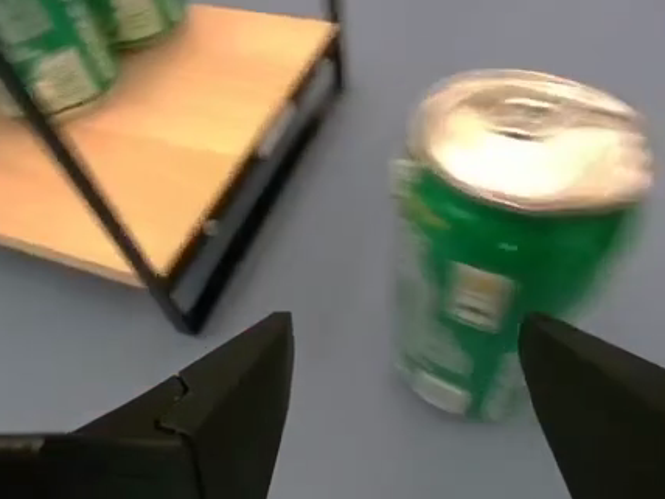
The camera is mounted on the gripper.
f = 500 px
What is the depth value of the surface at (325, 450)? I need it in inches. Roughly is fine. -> Close to 8 in.
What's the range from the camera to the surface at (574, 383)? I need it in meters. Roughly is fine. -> Somewhere near 0.08 m.
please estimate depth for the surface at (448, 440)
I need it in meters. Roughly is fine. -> Looks like 0.20 m.
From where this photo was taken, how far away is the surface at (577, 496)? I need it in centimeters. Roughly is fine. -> 8 cm from the camera.
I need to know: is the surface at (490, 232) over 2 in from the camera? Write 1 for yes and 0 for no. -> 1
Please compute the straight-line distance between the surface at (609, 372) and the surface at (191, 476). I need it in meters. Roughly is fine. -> approx 0.06 m
